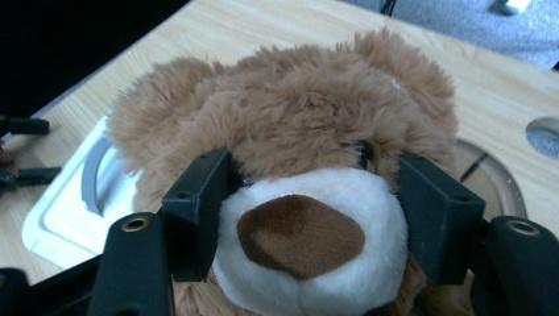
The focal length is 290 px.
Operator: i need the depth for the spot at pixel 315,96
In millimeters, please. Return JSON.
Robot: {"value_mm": 100}
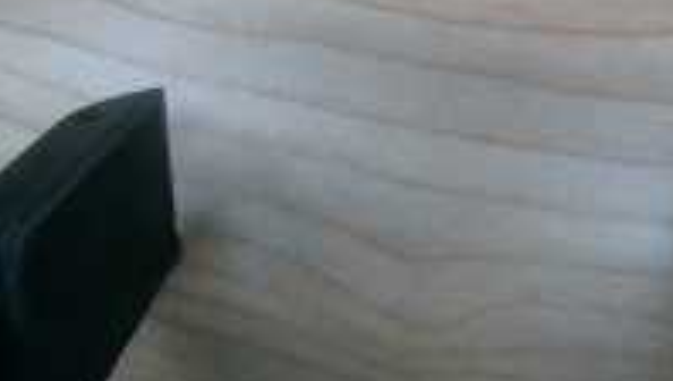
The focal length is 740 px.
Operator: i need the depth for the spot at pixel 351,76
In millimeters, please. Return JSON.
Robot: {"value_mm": 115}
